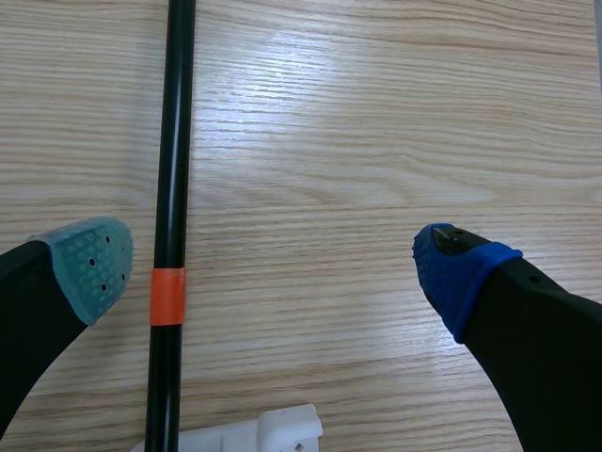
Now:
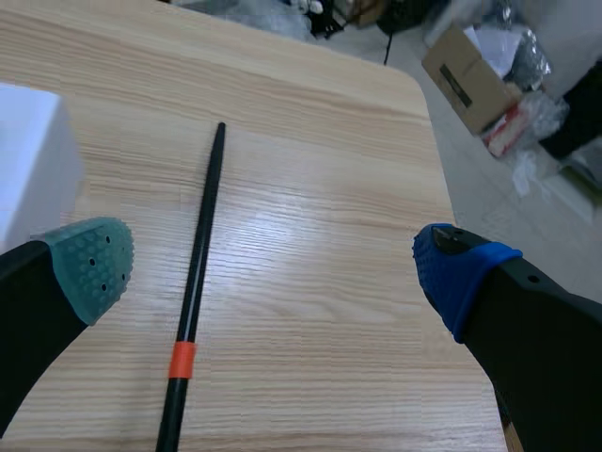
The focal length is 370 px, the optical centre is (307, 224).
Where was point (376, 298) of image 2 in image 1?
[467, 166]
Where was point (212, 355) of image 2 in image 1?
[223, 269]
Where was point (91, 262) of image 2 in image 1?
on the gripper
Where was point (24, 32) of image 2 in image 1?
out of view
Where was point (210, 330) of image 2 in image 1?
[216, 232]
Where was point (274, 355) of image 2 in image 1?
[316, 262]
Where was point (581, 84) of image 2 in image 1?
out of view
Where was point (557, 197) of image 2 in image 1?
out of view
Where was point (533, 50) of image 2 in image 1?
out of view
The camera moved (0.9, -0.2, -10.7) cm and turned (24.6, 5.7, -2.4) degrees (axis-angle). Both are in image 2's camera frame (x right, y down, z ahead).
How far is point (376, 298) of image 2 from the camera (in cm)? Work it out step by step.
Match in image 1: (467, 166)
Lens distortion: small
Without the rotation = (467, 166) rotated by (-24.6, -5.7, 2.4) degrees = (427, 333)
Disparity in x = 427 − 376 = 51 px
Pixels from centre = 427 − 307 = 120 px
Depth = (focal length × move right − pixels from centre × move ahead) / disparity = (370 × 0.9 − 120 × (-10.7)) / 51 = (333 − (-1284)) / 51 = 1617 / 51 = 31.7 cm
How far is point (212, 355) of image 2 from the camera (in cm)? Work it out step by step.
Match in image 1: (223, 269)
Lens distortion: small
Without the rotation = (223, 269) rotated by (-24.6, -5.7, 2.4) degrees = (159, 450)
Disparity in y = 450 − 355 = 95 px
Pixels from centre = 450 − 224 = 226 px
Depth = (focal length × move down − pixels from centre × move ahead) / disparity = (370 × (-0.2) − 226 × (-10.7)) / 95 = (-74 − (-2418.2)) / 95 = 2344.2 / 95 = 24.7 cm
